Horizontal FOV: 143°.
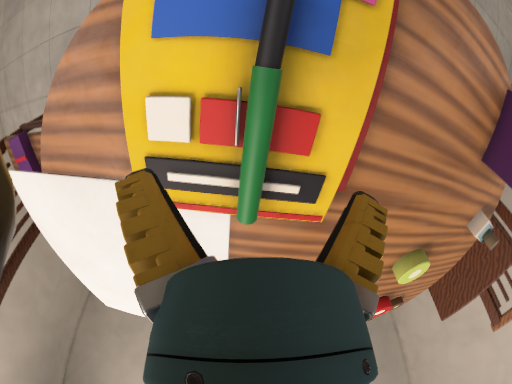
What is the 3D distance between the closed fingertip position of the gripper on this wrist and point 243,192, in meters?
0.096

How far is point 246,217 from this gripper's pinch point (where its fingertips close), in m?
0.117

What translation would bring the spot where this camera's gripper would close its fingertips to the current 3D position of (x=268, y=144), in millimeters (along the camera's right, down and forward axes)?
(12, -49, 66)

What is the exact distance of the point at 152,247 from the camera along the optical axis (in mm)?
61

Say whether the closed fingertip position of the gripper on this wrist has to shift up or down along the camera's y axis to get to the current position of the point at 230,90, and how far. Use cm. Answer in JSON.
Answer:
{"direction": "up", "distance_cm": 10.2}

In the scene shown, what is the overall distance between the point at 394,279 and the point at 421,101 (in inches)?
22.36

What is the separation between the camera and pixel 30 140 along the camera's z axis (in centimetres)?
44.1

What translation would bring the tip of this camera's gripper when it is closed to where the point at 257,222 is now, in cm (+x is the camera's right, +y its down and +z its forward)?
(0.3, 4.4, 20.9)

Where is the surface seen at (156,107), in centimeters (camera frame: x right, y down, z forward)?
(-10.0, -8.5, 17.8)

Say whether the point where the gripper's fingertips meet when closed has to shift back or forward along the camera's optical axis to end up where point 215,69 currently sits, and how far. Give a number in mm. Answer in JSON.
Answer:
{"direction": "forward", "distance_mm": 47}

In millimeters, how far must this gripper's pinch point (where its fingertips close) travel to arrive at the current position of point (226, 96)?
120

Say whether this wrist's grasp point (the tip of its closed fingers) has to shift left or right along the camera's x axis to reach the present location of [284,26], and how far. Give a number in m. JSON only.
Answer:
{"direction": "right", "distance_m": 0.022}

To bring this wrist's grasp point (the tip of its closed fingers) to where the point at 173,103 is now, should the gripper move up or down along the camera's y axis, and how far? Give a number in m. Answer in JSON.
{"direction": "up", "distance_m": 0.092}

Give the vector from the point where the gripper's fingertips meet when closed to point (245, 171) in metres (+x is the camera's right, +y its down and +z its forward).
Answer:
(-0.010, -0.025, 0.080)

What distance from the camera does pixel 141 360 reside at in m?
1.715

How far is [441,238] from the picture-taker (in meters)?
0.402

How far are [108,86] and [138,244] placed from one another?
0.242 metres

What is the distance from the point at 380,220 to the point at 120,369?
325.3cm

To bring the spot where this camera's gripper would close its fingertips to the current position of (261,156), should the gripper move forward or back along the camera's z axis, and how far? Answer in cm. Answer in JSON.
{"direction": "forward", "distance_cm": 6.9}

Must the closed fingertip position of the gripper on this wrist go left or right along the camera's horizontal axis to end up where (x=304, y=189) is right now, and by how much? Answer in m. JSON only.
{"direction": "right", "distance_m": 0.060}
